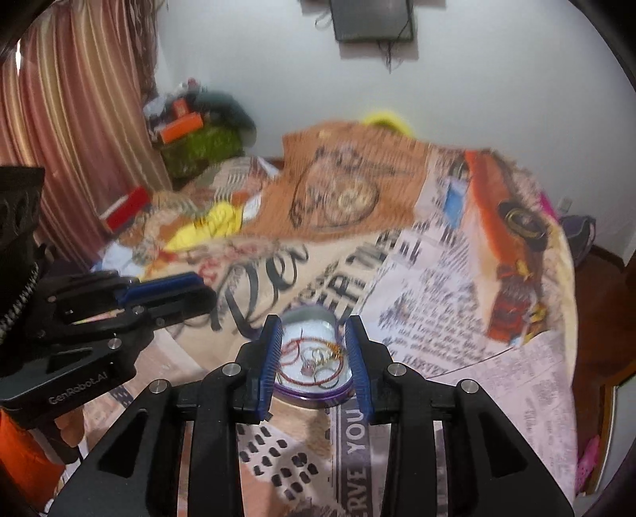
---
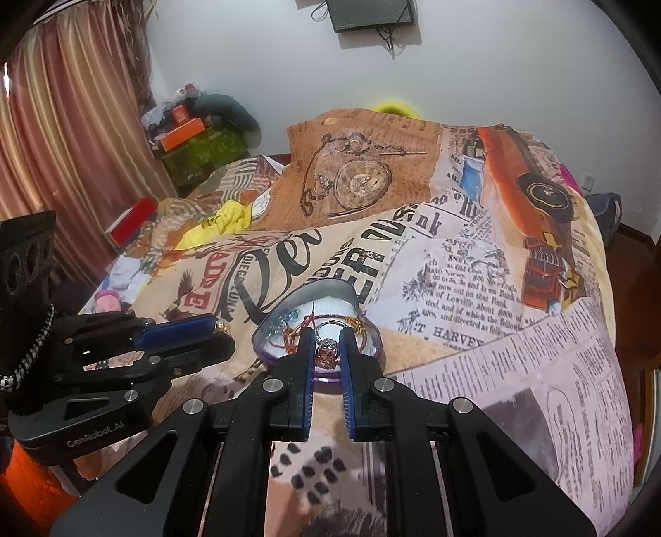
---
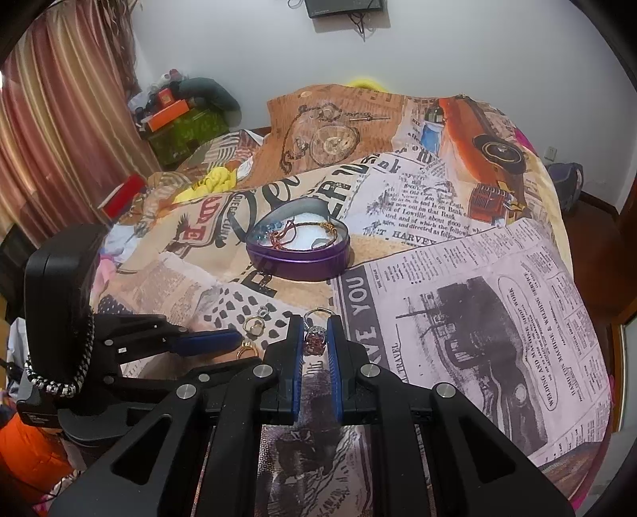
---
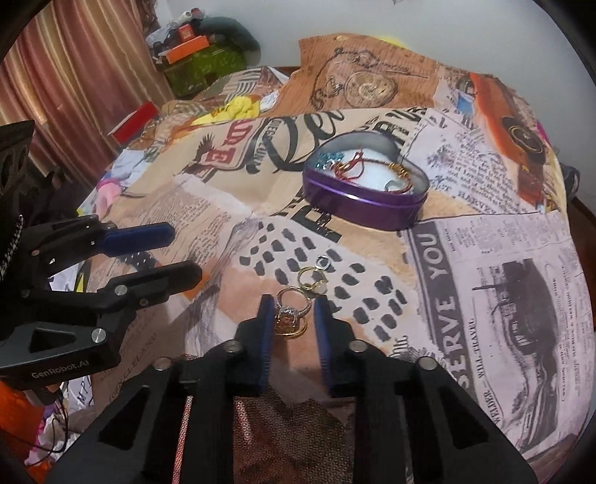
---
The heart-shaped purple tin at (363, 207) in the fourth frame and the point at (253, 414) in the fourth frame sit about 150 millimetres from each other.
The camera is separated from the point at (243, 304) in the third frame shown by 220 millimetres.
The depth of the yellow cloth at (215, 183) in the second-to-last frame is 616 millimetres.
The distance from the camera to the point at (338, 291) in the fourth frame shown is 139 millimetres.
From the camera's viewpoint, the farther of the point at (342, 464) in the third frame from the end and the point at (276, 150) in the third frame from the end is the point at (276, 150) in the third frame from the end.
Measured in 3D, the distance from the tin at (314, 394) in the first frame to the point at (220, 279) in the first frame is 218 millimetres.
